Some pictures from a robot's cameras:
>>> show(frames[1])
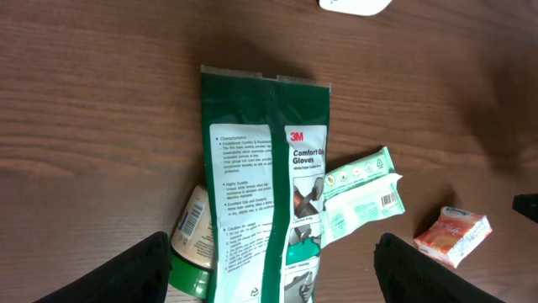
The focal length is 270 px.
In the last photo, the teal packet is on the right.
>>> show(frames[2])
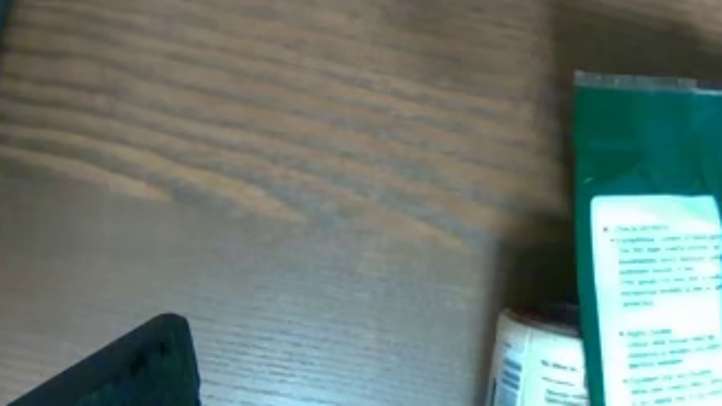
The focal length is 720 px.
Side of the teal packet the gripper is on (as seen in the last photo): left
